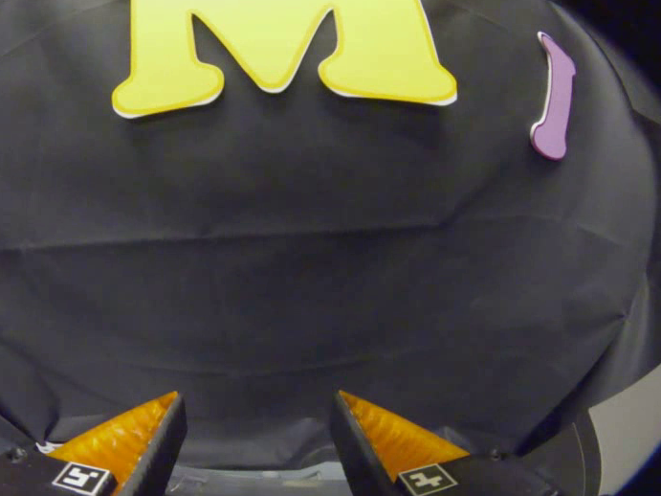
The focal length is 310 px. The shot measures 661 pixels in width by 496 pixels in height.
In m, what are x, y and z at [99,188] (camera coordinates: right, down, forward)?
(-0.261, -0.091, 0.279)

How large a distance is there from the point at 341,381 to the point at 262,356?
0.617ft

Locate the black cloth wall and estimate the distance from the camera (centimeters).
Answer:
(255, 267), 38.0 centimeters

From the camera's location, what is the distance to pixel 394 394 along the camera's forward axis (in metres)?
0.622

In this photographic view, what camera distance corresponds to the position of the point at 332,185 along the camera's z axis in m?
0.337

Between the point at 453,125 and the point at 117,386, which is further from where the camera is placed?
the point at 117,386

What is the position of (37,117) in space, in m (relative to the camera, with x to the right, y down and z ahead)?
(-0.330, -0.205, 0.205)

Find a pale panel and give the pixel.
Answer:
(642, 416)

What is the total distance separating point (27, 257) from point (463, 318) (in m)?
0.745

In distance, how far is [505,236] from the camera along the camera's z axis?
1.416ft

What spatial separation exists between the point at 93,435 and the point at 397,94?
384mm

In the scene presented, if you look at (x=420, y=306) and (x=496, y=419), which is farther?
(x=496, y=419)

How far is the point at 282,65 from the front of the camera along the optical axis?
24.9 cm

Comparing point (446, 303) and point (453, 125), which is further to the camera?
point (446, 303)

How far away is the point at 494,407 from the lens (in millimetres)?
702

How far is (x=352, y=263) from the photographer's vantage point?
40.3cm

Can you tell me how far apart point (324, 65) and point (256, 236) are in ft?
0.781

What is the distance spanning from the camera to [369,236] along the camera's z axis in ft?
1.259

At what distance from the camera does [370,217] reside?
36.9 cm
